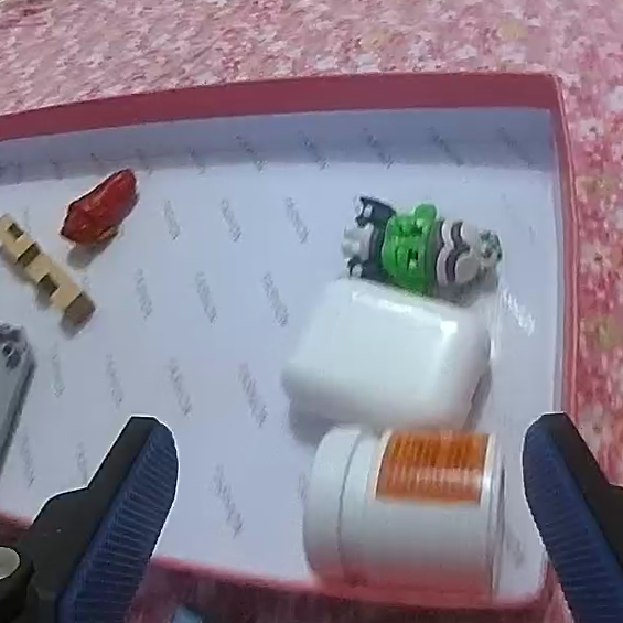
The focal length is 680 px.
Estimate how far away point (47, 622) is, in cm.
6.6
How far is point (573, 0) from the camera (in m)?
0.347
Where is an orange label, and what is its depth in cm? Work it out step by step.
Pixel: (421, 464)
Edges: (380, 462), (485, 470)
Apparent size = √((485 - 380)² + (470 - 462)²) = 105 px
True size ≈ 2.3 cm
Depth = focal length × true size / apparent size = 680 × 2.3 / 105 = 14.9 cm
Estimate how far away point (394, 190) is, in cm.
24.8
